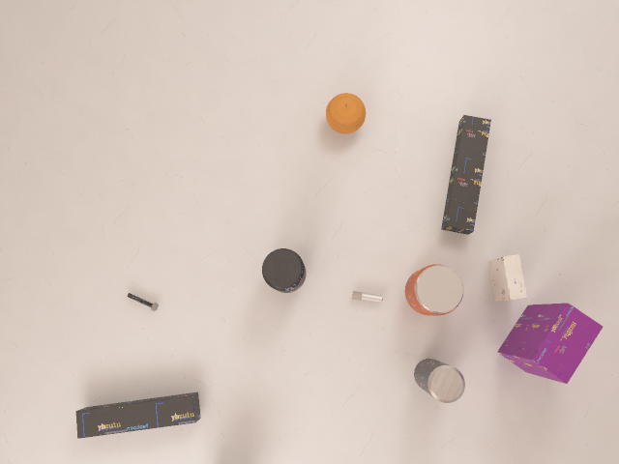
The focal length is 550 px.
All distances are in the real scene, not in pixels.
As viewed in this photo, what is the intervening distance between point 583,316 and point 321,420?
436 millimetres

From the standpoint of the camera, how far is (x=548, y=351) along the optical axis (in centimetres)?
76.4

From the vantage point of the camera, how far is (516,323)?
3.016ft

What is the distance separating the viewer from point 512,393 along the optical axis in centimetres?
90.8

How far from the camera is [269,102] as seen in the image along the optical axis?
39.21 inches

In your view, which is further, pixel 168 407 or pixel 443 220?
pixel 443 220

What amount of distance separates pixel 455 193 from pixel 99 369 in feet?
2.209

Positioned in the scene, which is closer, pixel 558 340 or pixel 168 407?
pixel 558 340

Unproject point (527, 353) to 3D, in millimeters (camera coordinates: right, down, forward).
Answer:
(315, 175, 793)

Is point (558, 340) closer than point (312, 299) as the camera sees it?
Yes

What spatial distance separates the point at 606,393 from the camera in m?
0.904

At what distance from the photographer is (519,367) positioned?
2.987 feet

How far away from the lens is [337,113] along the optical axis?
0.926 meters

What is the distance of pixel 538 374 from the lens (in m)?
0.848

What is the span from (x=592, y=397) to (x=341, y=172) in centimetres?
56.2

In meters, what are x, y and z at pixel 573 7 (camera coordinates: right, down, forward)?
(0.484, -0.413, 1.007)

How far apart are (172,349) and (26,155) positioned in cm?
44.4
